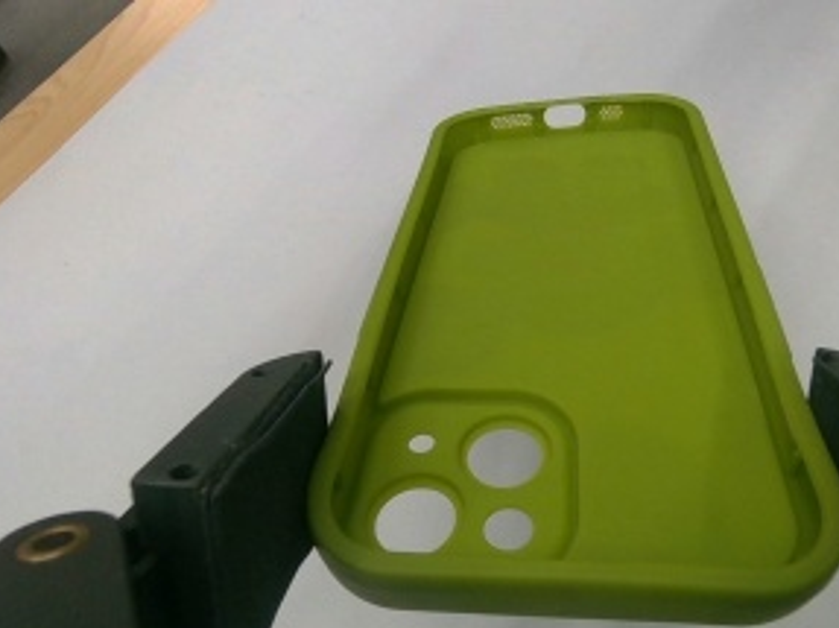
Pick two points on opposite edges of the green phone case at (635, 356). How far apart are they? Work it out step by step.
True span ≈ 6.8 cm
Edge pixels: (359, 343), (791, 364)
Span in pixels = √((791 − 359)² + (364 − 343)²) = 433 px
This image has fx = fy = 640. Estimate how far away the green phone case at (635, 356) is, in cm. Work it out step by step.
Depth = focal length × true span / span in pixels = 640 × 6.8 / 433 = 10.1 cm
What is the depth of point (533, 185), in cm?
17.2
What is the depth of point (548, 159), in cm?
18.2
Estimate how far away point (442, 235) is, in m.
0.157
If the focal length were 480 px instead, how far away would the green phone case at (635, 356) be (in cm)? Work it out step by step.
Depth = focal length × true span / span in pixels = 480 × 6.8 / 433 = 7.5 cm
